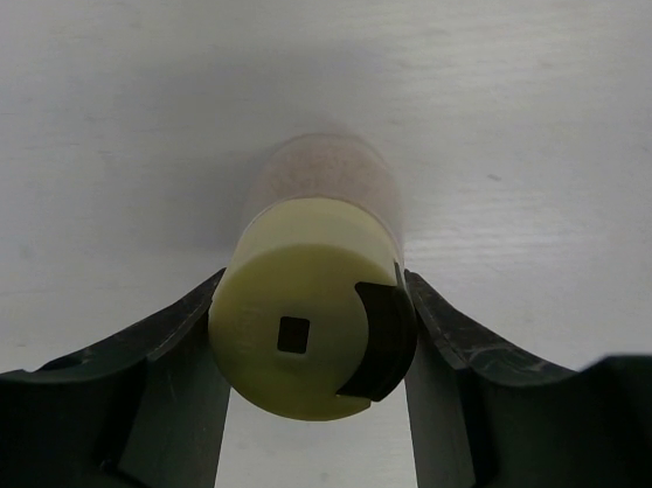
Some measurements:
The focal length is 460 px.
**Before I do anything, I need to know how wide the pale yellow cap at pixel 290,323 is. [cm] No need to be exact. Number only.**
4

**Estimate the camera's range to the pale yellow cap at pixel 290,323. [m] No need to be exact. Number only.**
0.10

